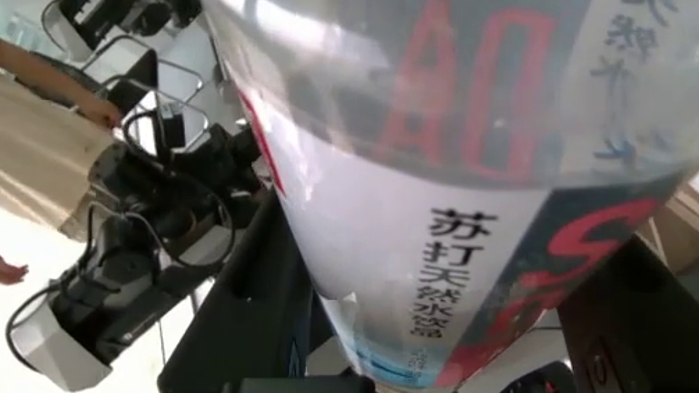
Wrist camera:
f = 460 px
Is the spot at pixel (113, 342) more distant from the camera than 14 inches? yep
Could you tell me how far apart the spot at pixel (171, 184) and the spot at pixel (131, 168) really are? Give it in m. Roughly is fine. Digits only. 0.05
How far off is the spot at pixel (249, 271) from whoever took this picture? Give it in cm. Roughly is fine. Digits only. 9
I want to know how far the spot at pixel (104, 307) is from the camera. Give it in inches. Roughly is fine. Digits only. 22
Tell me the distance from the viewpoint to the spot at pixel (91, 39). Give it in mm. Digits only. 1188
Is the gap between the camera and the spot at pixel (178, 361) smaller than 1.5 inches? nope
